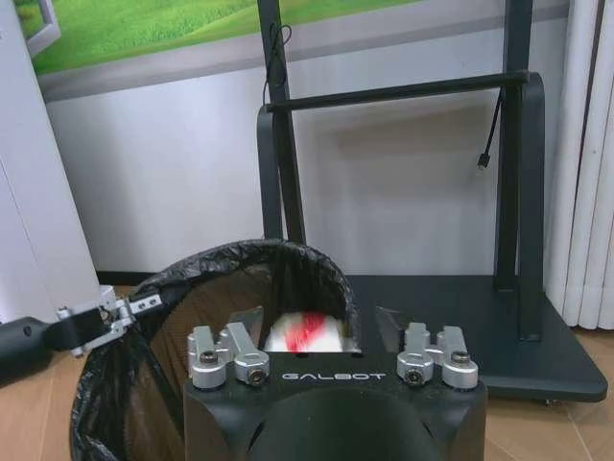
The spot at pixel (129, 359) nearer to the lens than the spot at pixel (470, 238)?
yes

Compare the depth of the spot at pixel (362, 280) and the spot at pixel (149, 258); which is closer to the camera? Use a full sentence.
Depth-wise, of the spot at pixel (362, 280) and the spot at pixel (149, 258), the nearer is the spot at pixel (362, 280).

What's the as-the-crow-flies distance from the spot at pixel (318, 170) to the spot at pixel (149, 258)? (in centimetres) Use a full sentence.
distance from the spot at pixel (318, 170) to the spot at pixel (149, 258) is roughly 72.6 centimeters

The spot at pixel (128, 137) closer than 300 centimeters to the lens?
yes

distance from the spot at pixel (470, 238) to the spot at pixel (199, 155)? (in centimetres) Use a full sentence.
Taking depth into account, the spot at pixel (470, 238) and the spot at pixel (199, 155) are 83.9 centimeters apart.

